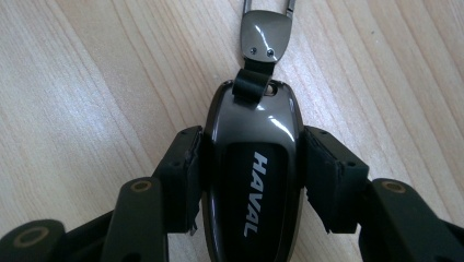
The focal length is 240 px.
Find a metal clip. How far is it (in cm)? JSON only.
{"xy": [266, 24], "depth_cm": 9.8}
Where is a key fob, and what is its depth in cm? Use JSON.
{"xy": [253, 131], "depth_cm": 8.1}
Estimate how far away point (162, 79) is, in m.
0.109
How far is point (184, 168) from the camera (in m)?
0.070
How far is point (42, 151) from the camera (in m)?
0.112
